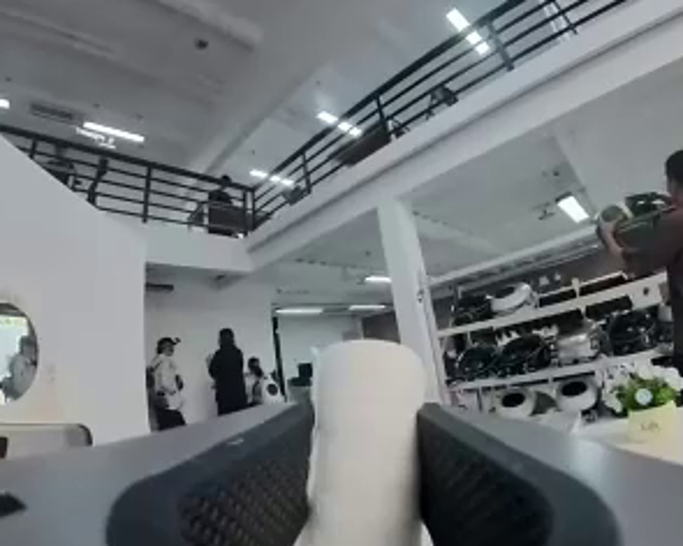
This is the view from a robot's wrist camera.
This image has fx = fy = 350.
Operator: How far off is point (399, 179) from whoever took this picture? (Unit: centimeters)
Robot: In camera coordinates, point (399, 179) has a depth of 294.0 centimeters.
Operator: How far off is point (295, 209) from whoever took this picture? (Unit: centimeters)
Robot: In camera coordinates, point (295, 209) has a depth of 395.0 centimeters.
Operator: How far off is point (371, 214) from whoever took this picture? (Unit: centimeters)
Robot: In camera coordinates, point (371, 214) has a depth of 327.6 centimeters.
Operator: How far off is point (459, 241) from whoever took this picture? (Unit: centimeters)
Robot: In camera coordinates, point (459, 241) has a depth of 492.7 centimeters.
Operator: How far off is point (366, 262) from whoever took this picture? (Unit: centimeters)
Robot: In camera coordinates, point (366, 262) has a depth of 577.7 centimeters.
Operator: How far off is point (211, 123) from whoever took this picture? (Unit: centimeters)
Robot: In camera coordinates, point (211, 123) has a depth of 657.2 centimeters.
